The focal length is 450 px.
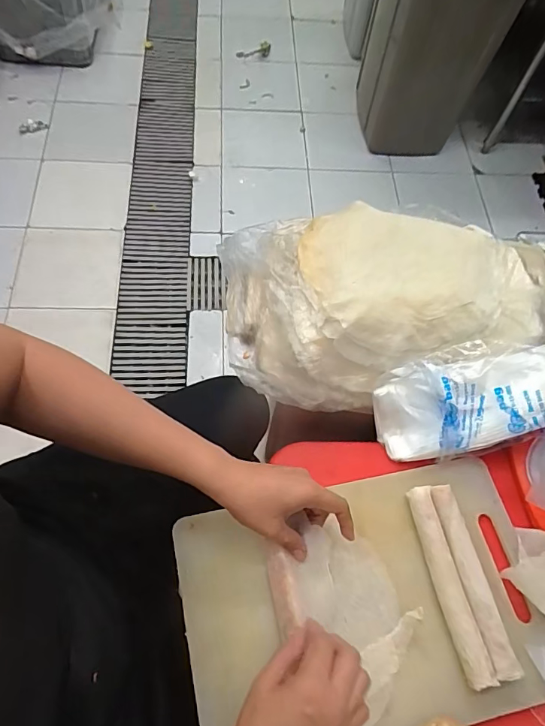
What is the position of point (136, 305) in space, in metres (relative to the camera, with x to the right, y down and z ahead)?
(-0.412, -0.171, 1.351)

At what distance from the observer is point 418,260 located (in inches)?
23.40

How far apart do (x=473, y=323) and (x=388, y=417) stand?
0.153 m

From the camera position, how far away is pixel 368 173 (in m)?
1.735

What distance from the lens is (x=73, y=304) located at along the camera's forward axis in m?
1.307

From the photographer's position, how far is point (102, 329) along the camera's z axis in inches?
50.57

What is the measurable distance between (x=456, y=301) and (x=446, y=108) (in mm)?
1338

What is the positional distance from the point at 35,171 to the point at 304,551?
1683 millimetres

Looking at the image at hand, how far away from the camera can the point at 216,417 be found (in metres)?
0.657

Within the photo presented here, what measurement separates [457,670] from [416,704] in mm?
55

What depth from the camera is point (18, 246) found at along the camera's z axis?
4.514 feet

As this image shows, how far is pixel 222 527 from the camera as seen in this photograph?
0.497 m

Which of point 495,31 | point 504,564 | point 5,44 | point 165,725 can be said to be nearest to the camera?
point 165,725

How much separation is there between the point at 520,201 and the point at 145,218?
134.1 centimetres

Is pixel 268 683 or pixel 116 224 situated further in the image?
pixel 116 224

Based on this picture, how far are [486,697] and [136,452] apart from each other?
0.434m

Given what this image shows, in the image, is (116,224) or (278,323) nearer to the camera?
(278,323)

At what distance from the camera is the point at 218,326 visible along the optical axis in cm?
133.7

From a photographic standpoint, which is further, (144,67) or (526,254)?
(144,67)

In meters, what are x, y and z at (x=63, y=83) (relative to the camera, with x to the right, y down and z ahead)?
(-0.874, -1.156, 1.930)

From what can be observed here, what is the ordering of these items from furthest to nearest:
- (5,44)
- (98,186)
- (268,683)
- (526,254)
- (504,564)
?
1. (5,44)
2. (98,186)
3. (526,254)
4. (504,564)
5. (268,683)

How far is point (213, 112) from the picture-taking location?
182.2 cm

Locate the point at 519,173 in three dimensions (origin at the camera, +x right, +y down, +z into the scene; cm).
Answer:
(91.2, -69.4, 178.4)
